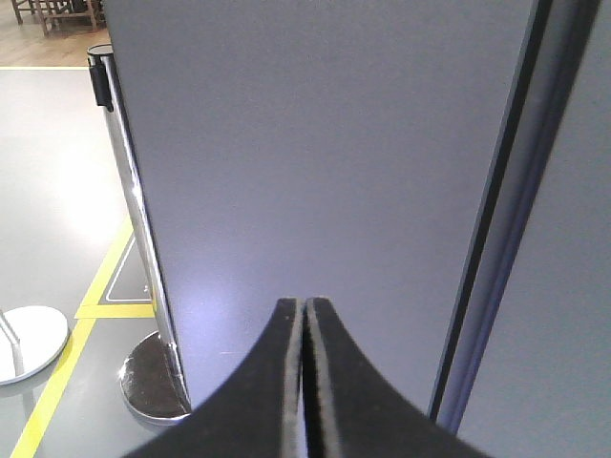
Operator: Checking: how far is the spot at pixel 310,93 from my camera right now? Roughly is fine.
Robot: 0.45 m from the camera.
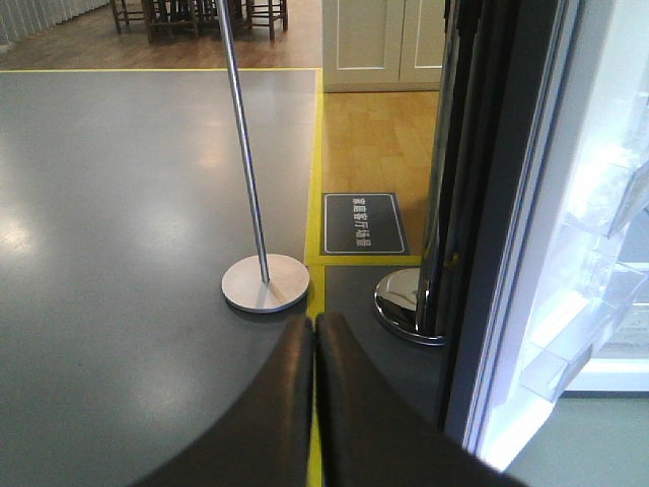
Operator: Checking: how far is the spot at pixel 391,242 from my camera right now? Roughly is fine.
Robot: 1.77 m from the camera.
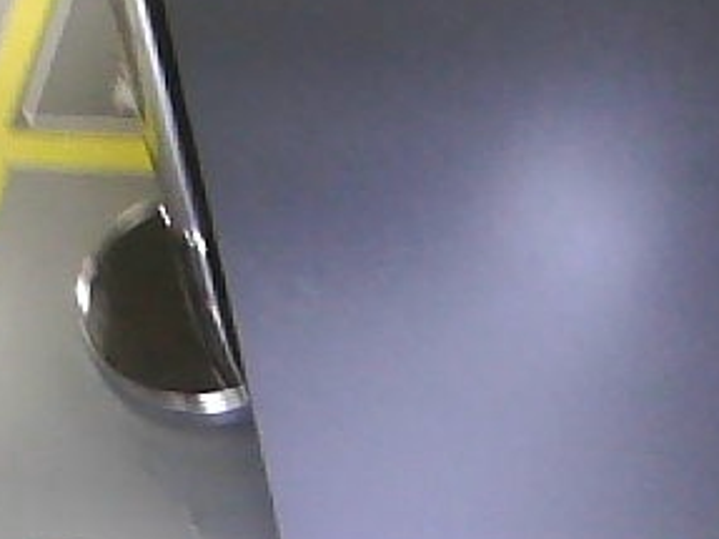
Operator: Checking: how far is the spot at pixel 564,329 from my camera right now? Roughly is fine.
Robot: 0.58 m from the camera.
